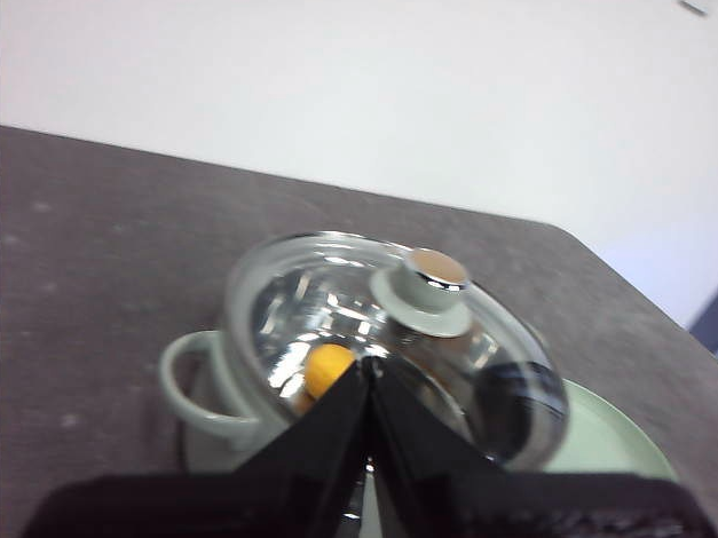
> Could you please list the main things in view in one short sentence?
A pot with a clear lid, a yellow-orange item, a pale green plate-like object and a dark gripper are on or above a dark tabletop.
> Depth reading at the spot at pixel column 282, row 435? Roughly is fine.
Approximately 91 mm
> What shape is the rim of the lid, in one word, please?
Round
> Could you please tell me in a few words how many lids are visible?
Just one lid
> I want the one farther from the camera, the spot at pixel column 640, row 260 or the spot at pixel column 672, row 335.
The spot at pixel column 640, row 260
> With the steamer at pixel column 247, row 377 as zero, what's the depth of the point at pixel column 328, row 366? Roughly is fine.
Approximately 83 mm
